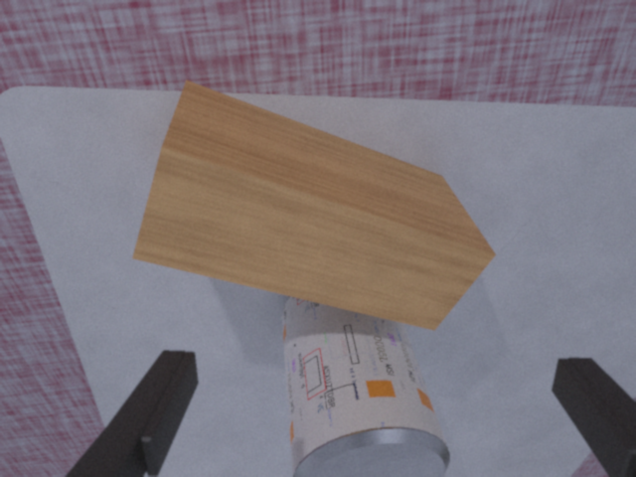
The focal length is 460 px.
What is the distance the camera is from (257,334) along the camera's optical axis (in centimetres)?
30.2

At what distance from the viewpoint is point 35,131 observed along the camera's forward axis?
0.21 m

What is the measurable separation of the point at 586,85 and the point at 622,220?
100mm

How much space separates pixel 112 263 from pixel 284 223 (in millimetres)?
135

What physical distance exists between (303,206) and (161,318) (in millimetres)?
162

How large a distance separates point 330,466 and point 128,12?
0.21m

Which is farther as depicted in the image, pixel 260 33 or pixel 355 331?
pixel 355 331

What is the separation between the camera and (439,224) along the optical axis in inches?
7.51

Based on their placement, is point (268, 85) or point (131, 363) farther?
point (131, 363)

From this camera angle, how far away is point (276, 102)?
0.21 meters

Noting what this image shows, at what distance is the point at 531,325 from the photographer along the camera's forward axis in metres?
0.33

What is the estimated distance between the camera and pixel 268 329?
0.30 meters

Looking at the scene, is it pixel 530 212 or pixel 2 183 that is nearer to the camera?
pixel 2 183

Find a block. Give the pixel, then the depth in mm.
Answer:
[306,215], 168 mm

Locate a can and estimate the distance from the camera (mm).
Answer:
(357, 397), 203 mm

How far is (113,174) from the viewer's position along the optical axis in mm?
223

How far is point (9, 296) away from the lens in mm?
260

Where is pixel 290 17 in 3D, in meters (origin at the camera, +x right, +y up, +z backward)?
(-0.011, 0.092, -0.190)

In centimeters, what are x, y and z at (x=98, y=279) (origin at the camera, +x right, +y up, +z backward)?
(-12.5, -2.4, -26.0)
